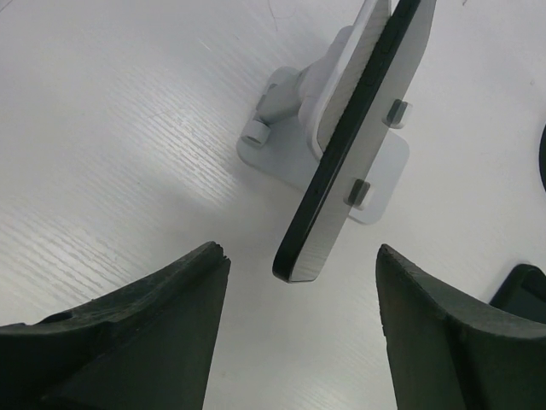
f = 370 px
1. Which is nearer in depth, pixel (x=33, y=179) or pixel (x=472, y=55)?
pixel (x=33, y=179)
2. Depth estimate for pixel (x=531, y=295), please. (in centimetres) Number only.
28.5
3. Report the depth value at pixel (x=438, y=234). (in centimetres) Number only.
27.3
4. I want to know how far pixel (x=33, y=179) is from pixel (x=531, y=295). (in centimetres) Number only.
36.2
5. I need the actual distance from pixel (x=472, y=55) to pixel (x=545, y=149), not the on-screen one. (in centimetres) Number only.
10.4
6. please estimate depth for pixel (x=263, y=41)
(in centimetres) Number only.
23.5
